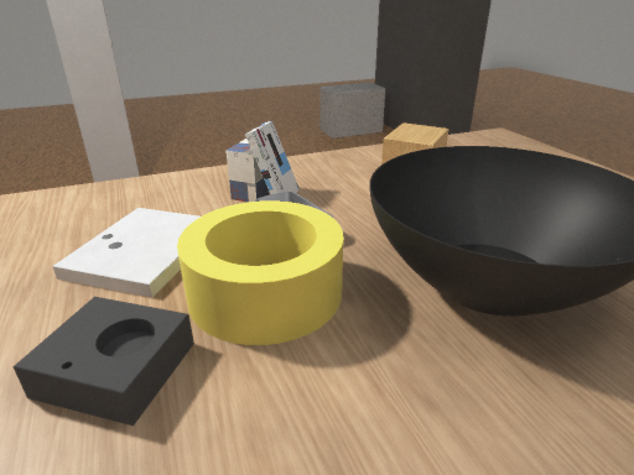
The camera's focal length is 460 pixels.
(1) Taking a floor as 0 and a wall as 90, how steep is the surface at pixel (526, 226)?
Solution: 46 deg.
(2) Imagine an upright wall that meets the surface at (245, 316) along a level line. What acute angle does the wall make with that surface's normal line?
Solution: 90 deg.
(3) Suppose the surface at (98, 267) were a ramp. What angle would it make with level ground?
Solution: 2 deg.
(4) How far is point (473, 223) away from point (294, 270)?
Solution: 192 mm.
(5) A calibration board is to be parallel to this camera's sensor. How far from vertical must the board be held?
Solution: 30 deg.
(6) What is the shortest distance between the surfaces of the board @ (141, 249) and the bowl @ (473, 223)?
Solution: 151 mm.
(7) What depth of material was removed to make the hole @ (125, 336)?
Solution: 10 mm.
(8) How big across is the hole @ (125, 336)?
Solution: 32 mm.
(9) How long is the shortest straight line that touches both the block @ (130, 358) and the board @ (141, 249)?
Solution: 35 mm.
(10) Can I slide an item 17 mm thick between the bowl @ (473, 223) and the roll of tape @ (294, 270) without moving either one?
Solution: Yep.
